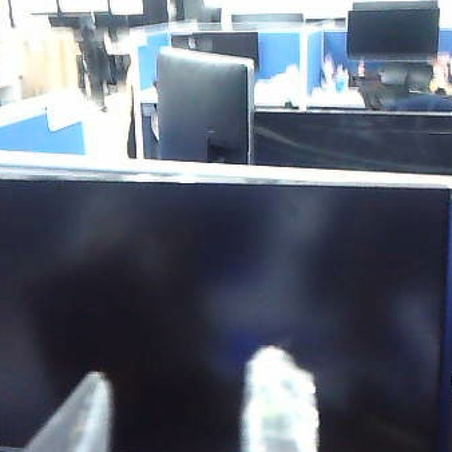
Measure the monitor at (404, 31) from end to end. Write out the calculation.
Actual size ≈ 51.4 cm
Edges: (348, 31), (437, 31)
Size in the image = 437 - 348 = 89 px
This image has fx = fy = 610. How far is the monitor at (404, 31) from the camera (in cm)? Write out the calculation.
Distance from the camera = focal length · actual size / size in the image = 610 · 51.4 / 89 = 352.3 cm
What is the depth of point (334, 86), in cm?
390.3
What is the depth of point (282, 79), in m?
3.958
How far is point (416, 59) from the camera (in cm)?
361.6
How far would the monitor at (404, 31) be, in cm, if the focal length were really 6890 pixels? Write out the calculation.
Distance from the camera = focal length · actual size / size in the image = 6890 · 51.4 / 89 = 3979.2 cm
